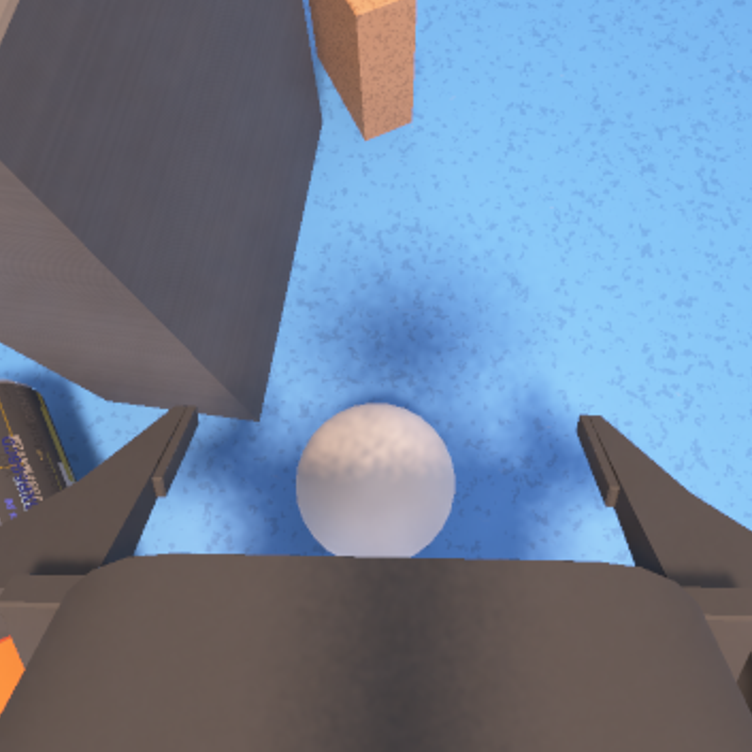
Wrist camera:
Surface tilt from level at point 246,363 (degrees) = 90
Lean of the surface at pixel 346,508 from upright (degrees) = 60
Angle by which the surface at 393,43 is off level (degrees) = 90
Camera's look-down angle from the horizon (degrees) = 74
